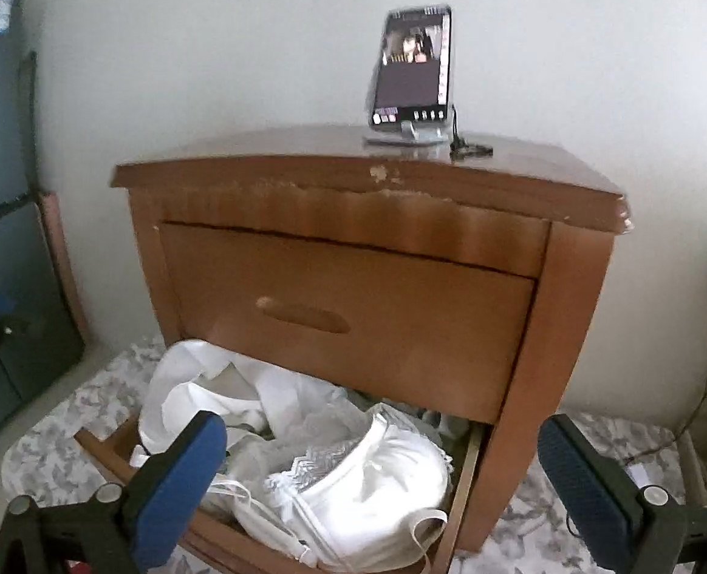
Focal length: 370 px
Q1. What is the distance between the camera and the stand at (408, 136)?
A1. 31.2 cm

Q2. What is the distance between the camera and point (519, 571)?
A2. 36.2 cm

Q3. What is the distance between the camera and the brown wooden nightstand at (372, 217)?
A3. 24.8 cm

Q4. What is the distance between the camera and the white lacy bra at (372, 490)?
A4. 26.3 cm

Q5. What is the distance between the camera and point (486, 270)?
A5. 22.9 cm

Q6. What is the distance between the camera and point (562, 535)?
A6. 39.7 cm

